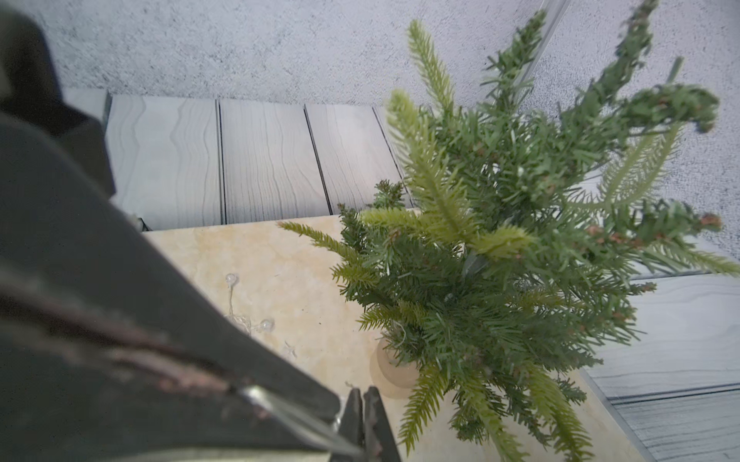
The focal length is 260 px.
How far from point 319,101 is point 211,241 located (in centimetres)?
30.1

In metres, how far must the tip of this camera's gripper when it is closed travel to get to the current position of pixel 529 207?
0.113

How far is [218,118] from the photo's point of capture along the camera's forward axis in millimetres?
394

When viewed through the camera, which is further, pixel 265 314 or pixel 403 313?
pixel 265 314

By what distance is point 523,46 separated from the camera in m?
0.134

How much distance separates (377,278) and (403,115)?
4.27 inches

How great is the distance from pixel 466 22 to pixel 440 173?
461 mm

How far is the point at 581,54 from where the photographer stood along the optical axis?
44.2cm

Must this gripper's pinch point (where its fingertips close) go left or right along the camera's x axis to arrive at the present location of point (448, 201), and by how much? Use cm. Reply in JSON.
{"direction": "right", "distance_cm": 3.9}

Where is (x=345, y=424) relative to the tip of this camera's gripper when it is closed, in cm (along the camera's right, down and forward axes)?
(-0.6, -0.3, -2.1)

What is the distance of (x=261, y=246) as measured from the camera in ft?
1.600

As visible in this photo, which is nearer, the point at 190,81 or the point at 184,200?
the point at 190,81

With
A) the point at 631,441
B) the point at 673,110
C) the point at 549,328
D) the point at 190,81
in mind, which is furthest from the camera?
the point at 631,441

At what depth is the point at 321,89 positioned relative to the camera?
0.419 metres

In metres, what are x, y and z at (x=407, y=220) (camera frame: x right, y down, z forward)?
(0.023, -0.013, 0.141)

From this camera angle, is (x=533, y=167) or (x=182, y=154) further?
(x=182, y=154)

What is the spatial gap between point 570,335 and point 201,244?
52.1 cm

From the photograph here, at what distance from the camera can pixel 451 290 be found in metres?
0.180

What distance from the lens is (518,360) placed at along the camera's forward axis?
160 mm

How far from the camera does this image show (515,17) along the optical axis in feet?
1.478

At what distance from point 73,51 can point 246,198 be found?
10.19 inches

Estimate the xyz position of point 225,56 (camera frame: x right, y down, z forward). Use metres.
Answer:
(-0.188, -0.238, 0.347)

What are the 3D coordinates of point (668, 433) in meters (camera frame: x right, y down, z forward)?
(0.466, 0.267, 0.395)

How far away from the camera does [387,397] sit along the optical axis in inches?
14.65

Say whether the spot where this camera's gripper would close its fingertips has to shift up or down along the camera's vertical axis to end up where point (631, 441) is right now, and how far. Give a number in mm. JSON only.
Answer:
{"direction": "down", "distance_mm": 235}

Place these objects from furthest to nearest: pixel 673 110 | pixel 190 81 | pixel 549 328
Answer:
pixel 190 81
pixel 549 328
pixel 673 110

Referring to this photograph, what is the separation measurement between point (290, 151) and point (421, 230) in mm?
394
